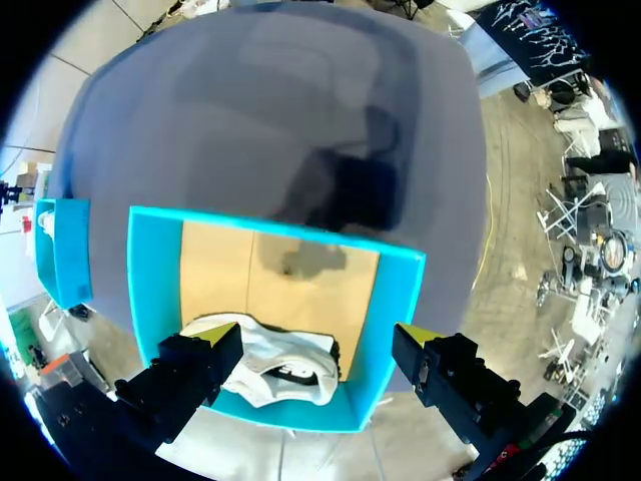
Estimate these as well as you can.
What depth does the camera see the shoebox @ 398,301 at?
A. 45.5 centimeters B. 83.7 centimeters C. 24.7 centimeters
C
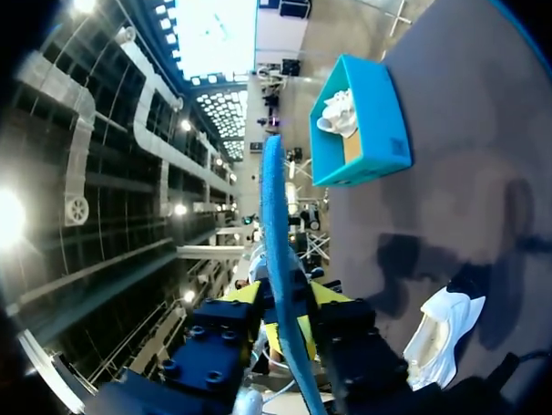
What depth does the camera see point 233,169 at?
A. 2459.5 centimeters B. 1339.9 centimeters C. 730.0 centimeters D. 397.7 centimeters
C
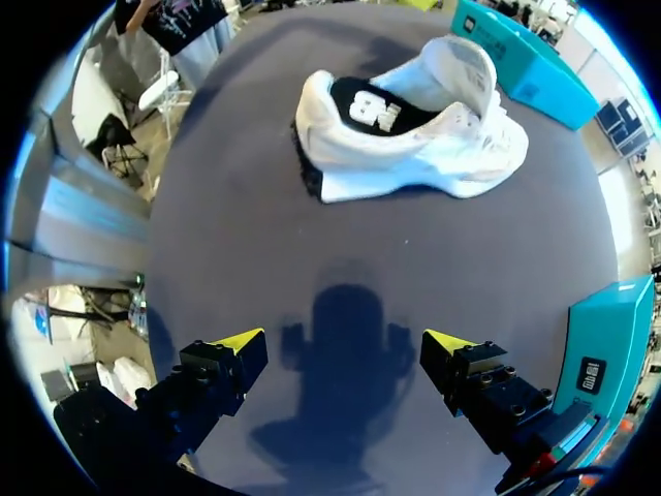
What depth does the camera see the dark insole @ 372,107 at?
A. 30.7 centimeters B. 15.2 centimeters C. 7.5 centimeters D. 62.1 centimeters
B
